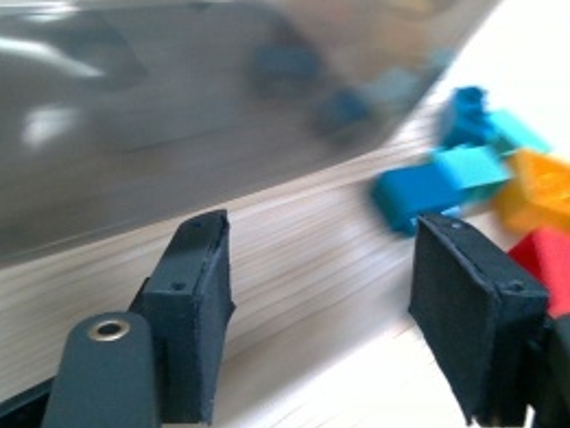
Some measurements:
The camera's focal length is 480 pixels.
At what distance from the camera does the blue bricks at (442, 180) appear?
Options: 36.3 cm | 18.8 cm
18.8 cm
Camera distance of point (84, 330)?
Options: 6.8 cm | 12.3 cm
6.8 cm
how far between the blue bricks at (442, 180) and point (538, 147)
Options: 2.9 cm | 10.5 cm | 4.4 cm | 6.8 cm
6.8 cm
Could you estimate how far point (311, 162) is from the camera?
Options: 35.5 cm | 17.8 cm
17.8 cm
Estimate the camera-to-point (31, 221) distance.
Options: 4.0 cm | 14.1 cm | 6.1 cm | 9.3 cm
14.1 cm
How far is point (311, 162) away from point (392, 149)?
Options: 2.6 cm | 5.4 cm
5.4 cm
